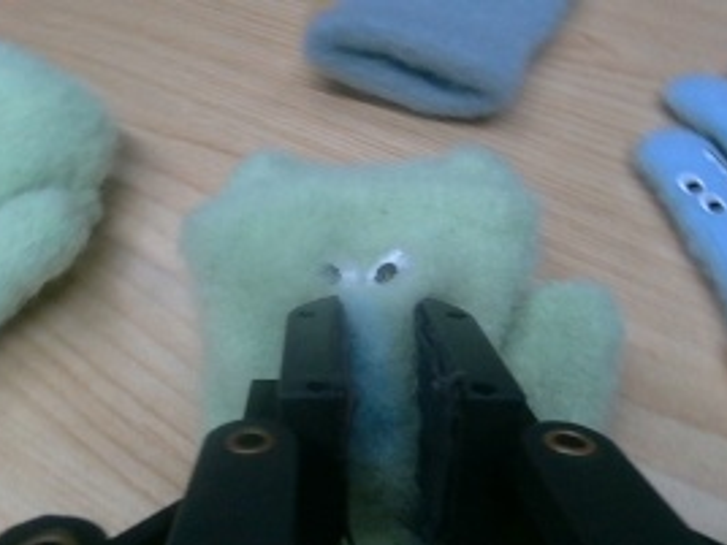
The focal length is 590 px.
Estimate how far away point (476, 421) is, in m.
0.070
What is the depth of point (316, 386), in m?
0.074
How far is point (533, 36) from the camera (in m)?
0.156
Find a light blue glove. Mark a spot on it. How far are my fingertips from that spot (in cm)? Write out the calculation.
Where the fingertips would meet: pixel (362, 370), depth ≈ 11.2 cm
Light blue glove: pixel (435, 55), depth ≈ 14.6 cm
Ahead = object depth − fingertip depth = 14.6 − 11.2 = 3.4 cm
Right of the fingertips ≈ 2.1 cm
Down from the fingertips ≈ -7.6 cm
Total distance = √(ahead² + right² + down²) = √(3.4² + 2.1² + (-7.6)²) = 8.6 cm
